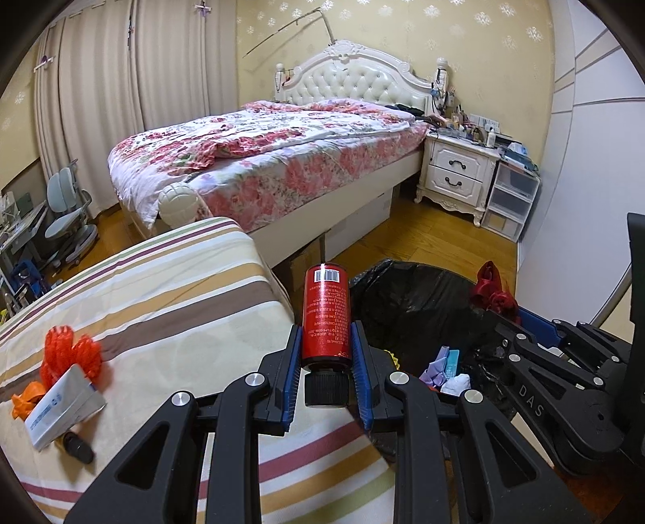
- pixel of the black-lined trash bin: (403, 298)
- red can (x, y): (325, 312)
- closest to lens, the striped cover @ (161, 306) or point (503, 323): Point (503, 323)
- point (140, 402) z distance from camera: 0.13 meters
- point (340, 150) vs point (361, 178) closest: Point (340, 150)
